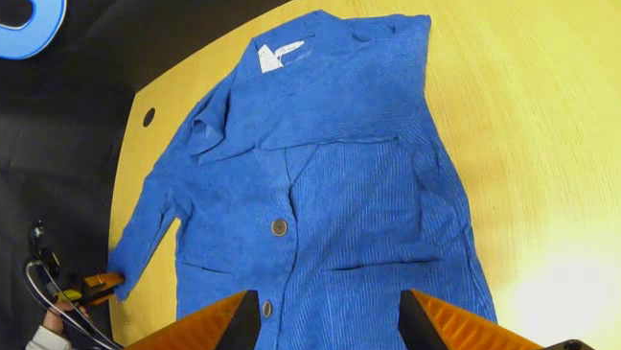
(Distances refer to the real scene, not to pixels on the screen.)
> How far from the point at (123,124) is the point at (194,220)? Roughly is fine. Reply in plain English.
Approximately 602 mm.
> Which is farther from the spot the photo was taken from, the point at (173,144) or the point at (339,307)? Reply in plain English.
It would be the point at (173,144).
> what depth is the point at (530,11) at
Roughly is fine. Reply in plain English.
Roughly 268 mm.
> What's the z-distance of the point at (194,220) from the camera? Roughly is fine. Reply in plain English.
Estimated at 468 mm.
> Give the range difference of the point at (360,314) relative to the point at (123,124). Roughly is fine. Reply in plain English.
My estimate is -540 mm.
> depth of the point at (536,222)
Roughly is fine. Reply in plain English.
Estimated at 231 mm.
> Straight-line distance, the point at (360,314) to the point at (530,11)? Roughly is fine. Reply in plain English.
I get 472 mm.
